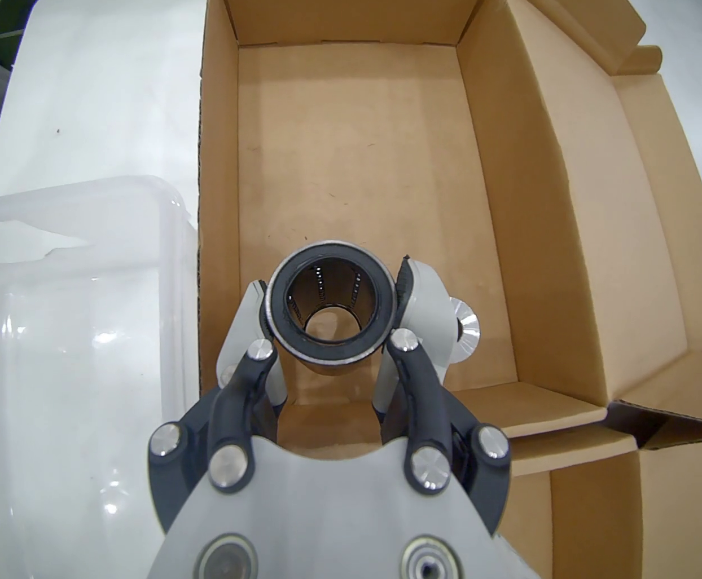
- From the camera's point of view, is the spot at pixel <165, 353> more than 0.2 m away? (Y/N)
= N
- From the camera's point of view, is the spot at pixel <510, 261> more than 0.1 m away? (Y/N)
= Y
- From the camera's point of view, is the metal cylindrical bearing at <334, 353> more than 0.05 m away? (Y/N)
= Y
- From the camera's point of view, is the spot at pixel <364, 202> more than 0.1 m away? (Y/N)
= Y
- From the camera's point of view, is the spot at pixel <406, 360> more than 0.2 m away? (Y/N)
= N
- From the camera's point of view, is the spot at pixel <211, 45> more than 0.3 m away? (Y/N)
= N
